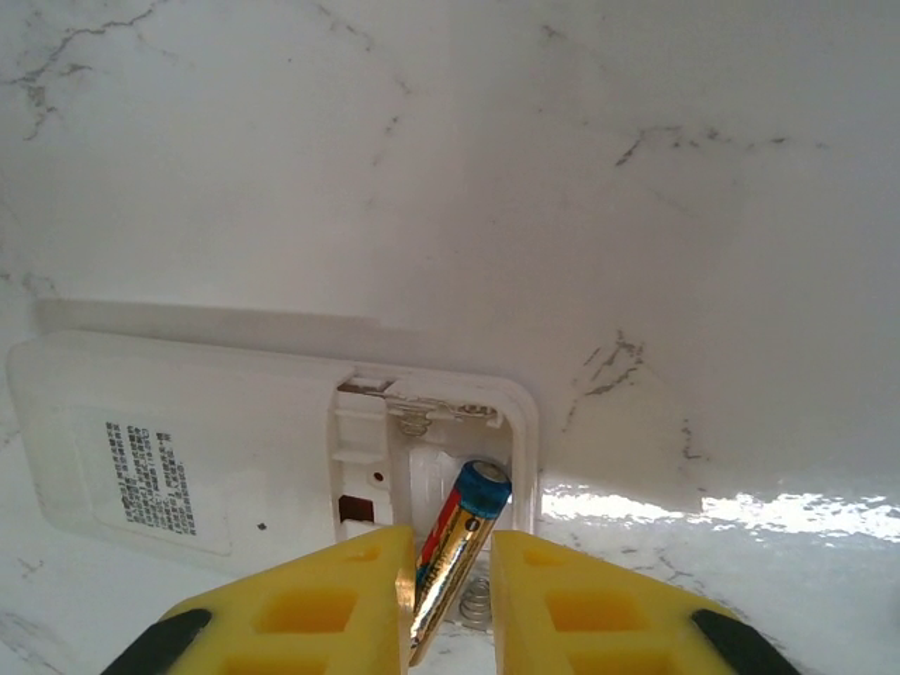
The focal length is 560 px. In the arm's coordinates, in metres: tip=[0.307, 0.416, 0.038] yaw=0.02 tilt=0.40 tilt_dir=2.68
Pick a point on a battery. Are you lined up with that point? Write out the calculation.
Battery: at (483, 488)
Going straight down, the gripper lands at: (478, 514)
Offset right in the image ≈ 0.000 m
Offset up in the image ≈ 0.005 m
Image right, in the arm's axes = (cos(yaw), sin(yaw)) = (cos(0.02), sin(0.02)) = (1.000, 0.020)
Image up, in the arm's axes = (-sin(yaw), cos(yaw)) = (-0.020, 1.000)
Move = offset right · image right + offset up · image up = 0.000 · (1.000, 0.020) + 0.005 · (-0.020, 1.000) = (0.000, 0.005) m
New position = tip + move = (0.307, 0.416) + (0.000, 0.005) = (0.307, 0.421) m
Length of the move = √(0.000² + 0.005²) = 0.005 m
Lined up (within 0.02 m)? 0.005 < 0.02, so yes
